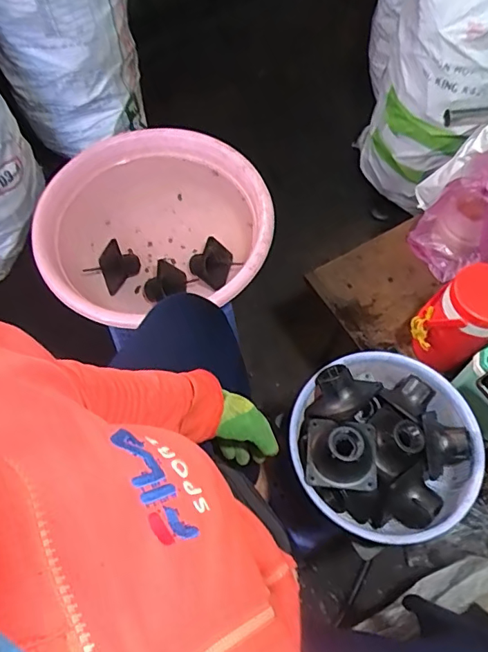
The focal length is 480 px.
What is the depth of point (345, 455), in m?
0.602
